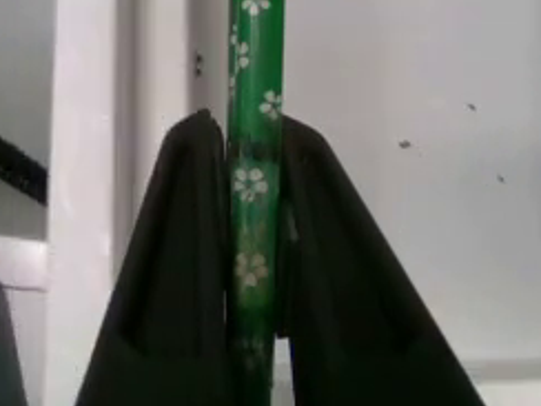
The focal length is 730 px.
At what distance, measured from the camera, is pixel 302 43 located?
0.372 metres

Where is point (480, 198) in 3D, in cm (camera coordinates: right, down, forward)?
(9.9, -0.3, 36.3)

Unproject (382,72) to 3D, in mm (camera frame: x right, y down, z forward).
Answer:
(55, -67, 371)

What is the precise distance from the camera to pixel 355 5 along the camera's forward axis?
1.236 feet

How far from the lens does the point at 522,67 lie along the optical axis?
375 millimetres

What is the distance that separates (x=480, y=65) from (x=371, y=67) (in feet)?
0.178

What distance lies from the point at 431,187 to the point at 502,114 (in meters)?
0.052

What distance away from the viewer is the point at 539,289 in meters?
0.356

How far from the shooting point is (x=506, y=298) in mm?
355

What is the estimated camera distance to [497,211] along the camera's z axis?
36.2cm

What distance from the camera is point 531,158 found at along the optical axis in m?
0.367

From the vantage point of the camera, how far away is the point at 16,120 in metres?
0.722

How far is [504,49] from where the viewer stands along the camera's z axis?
37.6 centimetres

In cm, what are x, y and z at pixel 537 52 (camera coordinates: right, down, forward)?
(13.3, -7.7, 37.6)
